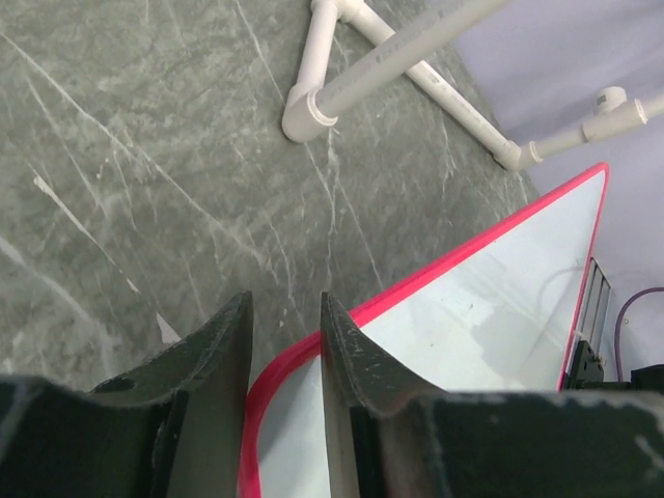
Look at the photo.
Between the spot at (21, 343) and the spot at (231, 103), the lens is nearest to the spot at (21, 343).
The photo places the spot at (608, 276) at a depth of thirty-three inches.
The difference in camera distance, the spot at (317, 189) minus the spot at (165, 241), is four inches.
Looking through the camera, the spot at (338, 342) is about four inches away.
